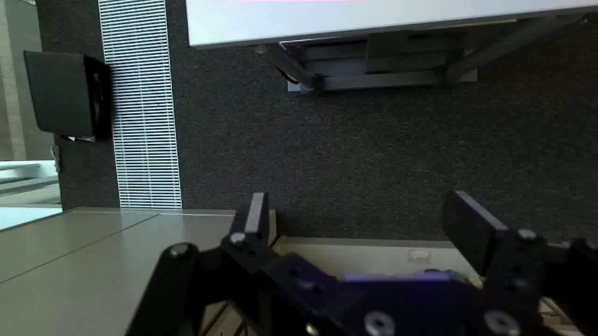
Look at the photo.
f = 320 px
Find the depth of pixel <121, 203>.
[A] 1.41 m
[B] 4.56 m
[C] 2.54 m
A
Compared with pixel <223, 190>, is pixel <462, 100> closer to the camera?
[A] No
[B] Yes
B
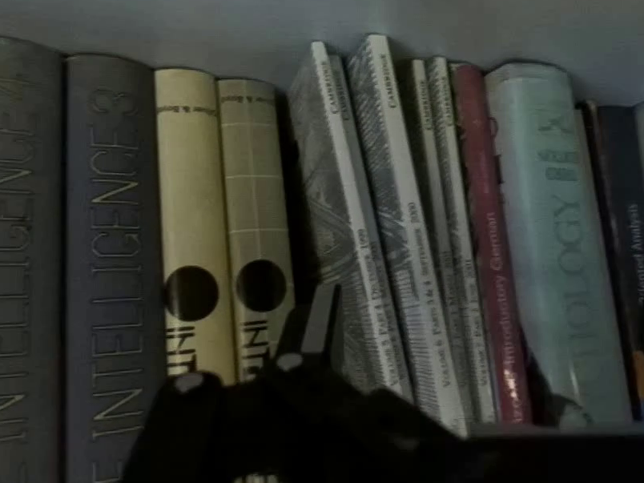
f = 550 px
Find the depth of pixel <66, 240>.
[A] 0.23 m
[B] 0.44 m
A
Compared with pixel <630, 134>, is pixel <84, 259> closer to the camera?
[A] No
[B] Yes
B
